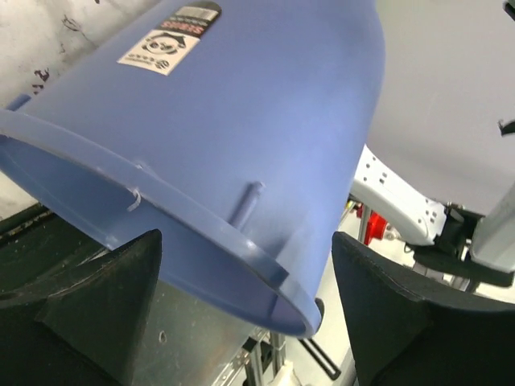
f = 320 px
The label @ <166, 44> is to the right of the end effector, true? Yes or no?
No.

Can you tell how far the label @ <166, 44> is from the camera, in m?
0.154 meters.

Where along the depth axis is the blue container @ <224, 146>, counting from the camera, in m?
0.133 meters.

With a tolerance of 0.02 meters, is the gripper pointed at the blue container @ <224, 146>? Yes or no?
No.

